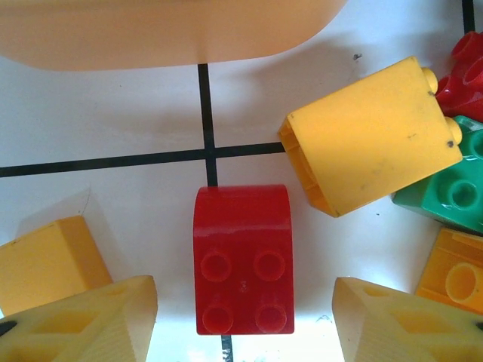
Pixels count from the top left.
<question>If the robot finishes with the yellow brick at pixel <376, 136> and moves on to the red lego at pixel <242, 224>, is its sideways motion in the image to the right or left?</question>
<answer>left</answer>
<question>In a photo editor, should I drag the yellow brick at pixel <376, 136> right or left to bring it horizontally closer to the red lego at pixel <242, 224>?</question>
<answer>left</answer>
